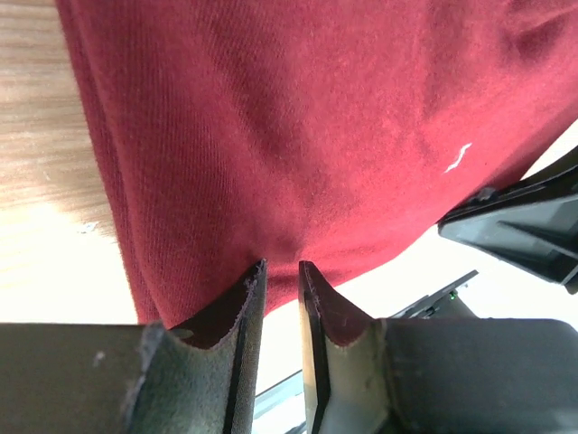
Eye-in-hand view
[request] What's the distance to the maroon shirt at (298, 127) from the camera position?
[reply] 0.102 meters
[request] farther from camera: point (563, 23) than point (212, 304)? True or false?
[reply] true
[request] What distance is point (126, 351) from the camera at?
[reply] 0.032 meters
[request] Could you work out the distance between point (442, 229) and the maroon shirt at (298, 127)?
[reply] 0.171 meters
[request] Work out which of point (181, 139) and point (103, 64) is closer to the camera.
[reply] point (103, 64)
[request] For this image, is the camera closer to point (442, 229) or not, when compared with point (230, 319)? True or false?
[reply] false
